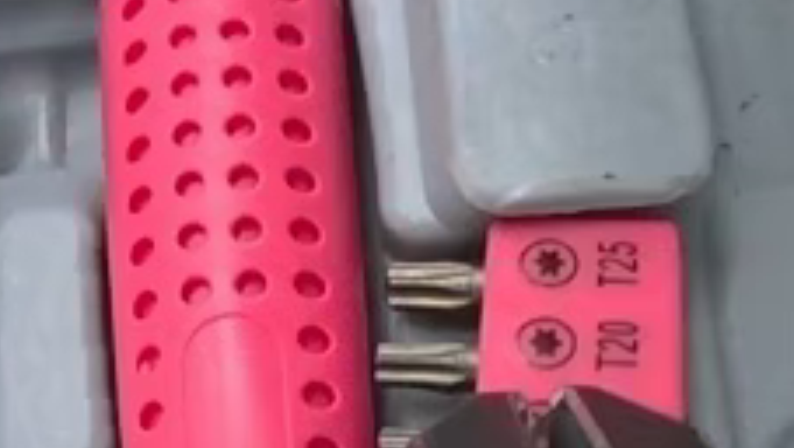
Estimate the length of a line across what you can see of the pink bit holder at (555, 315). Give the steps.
Real size ≈ 1.7 cm
Endpoints: (480, 315), (683, 315)
Apparent size = 683 − 480 = 203 px
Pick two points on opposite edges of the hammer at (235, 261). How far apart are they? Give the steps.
Real size ≈ 2.2 cm
Endpoints: (110, 263), (368, 259)
Apparent size = √((368 − 110)² + (263 − 259)²) = 258 px
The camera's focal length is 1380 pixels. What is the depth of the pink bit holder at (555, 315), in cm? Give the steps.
Distance from the camera = focal length × real size / apparent size = 1380 × 1.7 / 203 = 11.6 cm
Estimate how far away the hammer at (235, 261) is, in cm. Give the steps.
Distance from the camera = focal length × real size / apparent size = 1380 × 2.2 / 258 = 11.8 cm
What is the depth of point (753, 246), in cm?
12.7
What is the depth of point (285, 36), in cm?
12.3
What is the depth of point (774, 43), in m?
0.14
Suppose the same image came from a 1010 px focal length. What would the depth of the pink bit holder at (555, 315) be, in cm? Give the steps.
Distance from the camera = focal length × real size / apparent size = 1010 × 1.7 / 203 = 8.5 cm
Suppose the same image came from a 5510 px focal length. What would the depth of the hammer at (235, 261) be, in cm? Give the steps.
Distance from the camera = focal length × real size / apparent size = 5510 × 2.2 / 258 = 47.0 cm
